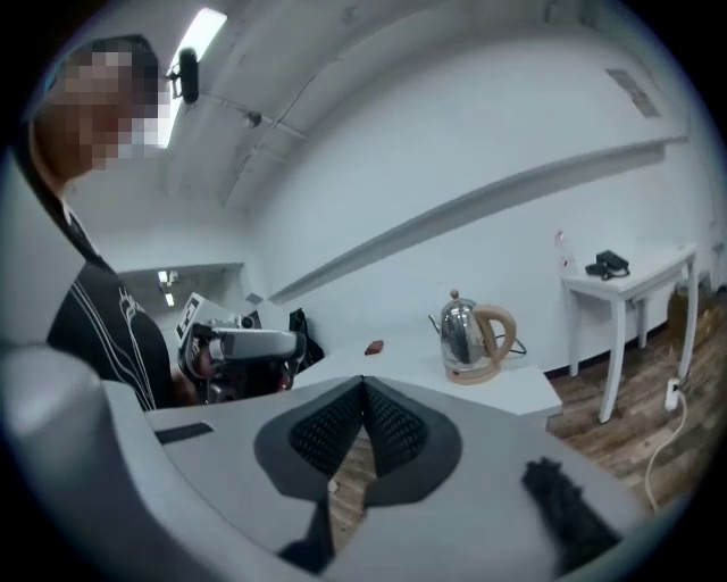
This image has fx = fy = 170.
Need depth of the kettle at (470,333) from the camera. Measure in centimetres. Roughly 35.6 cm
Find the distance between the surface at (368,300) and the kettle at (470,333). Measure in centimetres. Roughly 118.6 cm
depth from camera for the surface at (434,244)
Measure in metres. Roughly 1.176 m
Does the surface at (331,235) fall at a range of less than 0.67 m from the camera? No
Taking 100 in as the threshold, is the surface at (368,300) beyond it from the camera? No
